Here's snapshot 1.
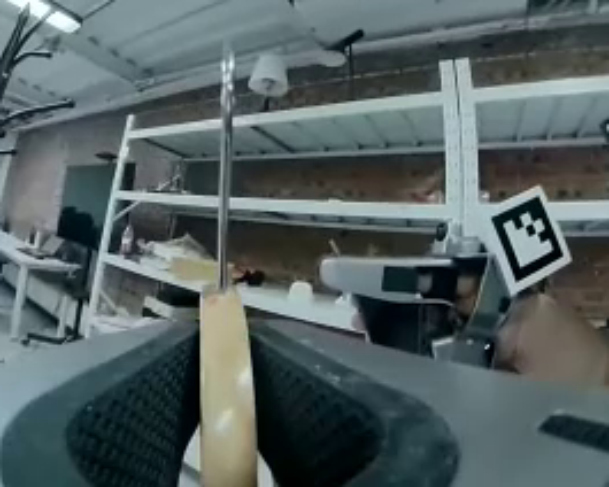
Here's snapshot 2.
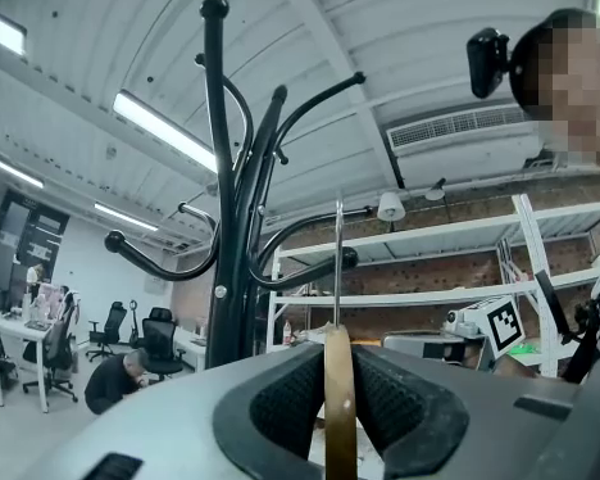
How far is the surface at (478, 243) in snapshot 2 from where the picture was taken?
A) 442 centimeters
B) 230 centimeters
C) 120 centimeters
C
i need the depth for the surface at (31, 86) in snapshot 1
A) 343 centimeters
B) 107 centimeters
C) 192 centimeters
A
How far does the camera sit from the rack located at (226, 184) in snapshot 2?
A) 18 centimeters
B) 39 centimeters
A
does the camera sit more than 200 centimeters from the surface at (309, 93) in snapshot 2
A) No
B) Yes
A
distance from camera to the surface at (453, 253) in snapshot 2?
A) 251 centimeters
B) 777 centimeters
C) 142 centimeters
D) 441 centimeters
C
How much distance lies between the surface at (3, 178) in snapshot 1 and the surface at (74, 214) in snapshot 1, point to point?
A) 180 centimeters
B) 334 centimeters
B
